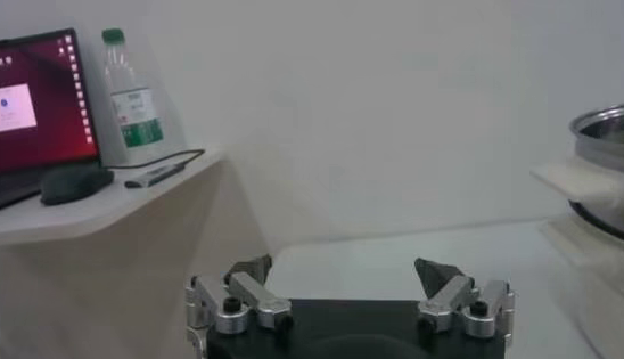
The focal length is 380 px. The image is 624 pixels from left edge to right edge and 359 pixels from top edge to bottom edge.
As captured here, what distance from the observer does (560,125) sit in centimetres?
59.3

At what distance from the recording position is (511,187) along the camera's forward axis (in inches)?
24.97

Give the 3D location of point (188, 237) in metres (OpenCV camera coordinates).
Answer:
(-0.260, 0.122, 0.806)

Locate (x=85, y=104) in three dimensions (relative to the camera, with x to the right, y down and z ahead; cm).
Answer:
(-43.7, -14.6, 74.0)

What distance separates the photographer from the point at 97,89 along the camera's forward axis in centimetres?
75.4

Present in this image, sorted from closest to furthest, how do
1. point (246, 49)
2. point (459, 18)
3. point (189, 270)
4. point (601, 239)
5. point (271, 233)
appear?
point (601, 239)
point (459, 18)
point (246, 49)
point (271, 233)
point (189, 270)

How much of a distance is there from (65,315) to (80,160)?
0.439 metres

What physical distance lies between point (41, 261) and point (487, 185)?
1003 millimetres

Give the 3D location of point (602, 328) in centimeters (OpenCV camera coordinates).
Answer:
(27.1, 13.9, 33.5)

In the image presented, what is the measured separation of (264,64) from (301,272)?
0.368 m

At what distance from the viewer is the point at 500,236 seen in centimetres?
60.9

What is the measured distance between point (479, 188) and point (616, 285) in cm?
35.5

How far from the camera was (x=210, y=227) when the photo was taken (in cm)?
78.8

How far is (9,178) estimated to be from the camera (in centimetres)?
73.6

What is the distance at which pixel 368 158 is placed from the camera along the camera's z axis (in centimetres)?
67.4

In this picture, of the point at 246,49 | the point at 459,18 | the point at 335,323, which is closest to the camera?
the point at 335,323

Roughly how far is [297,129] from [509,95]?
36.6cm

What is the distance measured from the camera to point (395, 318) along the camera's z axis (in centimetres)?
15.5

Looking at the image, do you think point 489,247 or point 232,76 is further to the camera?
point 232,76

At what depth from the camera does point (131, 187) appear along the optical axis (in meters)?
0.526

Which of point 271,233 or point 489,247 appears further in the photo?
point 271,233

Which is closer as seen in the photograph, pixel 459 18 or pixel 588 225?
pixel 588 225

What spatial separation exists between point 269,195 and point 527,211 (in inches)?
18.64
